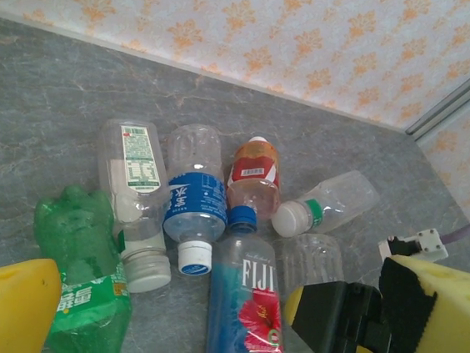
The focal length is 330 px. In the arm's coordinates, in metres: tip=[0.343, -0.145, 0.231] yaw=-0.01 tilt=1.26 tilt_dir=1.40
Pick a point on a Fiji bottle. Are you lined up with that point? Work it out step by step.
Fiji bottle: at (242, 295)
Going straight down, the gripper lands: below the image
Gap right in the image ≈ 0.103 m
Gap up in the image ≈ 0.066 m
Image right, in the arm's axes = (cos(yaw), sin(yaw)) = (cos(-0.01), sin(-0.01)) = (1.000, -0.010)
Image up, in the arm's axes = (-sin(yaw), cos(yaw)) = (0.010, 1.000)
Move = gap right * image right + gap up * image up = 0.103 * (1.000, -0.010) + 0.066 * (0.010, 1.000) = (0.104, 0.065) m
New position = tip + move = (0.343, -0.145) + (0.104, 0.065) = (0.447, -0.080) m
Length of the move = sqrt(0.104^2 + 0.065^2) = 0.123 m
Lined up (within 0.02 m)? 0.123 >= 0.02, so no
